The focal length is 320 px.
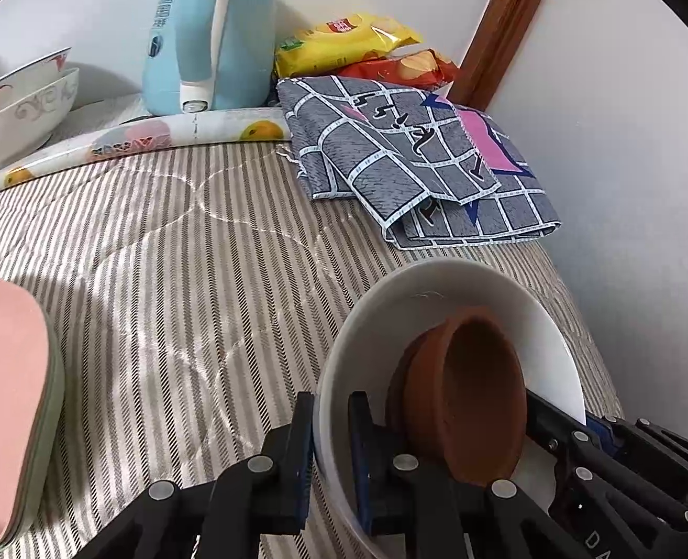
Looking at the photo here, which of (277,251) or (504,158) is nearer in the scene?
(277,251)

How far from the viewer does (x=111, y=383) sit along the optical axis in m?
0.125

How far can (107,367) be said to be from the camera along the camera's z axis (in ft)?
0.424

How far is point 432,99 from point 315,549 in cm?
36.4

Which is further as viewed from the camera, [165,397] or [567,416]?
[165,397]

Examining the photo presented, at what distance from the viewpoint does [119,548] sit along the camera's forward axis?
0.119 feet

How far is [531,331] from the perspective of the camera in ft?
0.434

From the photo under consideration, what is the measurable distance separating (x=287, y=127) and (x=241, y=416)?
0.244 m

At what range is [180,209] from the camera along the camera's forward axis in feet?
0.679

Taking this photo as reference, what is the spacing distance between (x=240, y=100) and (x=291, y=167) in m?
0.103

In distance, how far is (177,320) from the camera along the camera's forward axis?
6.18 inches

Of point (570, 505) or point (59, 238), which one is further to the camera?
point (59, 238)

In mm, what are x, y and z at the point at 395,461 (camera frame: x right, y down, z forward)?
(14, 46, 73)

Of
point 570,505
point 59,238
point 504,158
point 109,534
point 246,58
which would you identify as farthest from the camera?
point 504,158

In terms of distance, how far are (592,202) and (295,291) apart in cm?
42.9

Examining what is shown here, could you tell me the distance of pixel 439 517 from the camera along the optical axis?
0.171 feet

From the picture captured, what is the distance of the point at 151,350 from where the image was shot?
0.470 ft

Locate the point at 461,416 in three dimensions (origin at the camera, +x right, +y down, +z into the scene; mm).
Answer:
(47, 52, 112)

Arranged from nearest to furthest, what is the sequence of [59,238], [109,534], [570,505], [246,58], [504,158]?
1. [109,534]
2. [570,505]
3. [59,238]
4. [246,58]
5. [504,158]

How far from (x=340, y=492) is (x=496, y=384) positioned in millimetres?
80

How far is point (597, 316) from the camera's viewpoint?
0.355m

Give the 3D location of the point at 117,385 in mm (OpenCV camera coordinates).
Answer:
(-114, 50, 125)

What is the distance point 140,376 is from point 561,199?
533mm
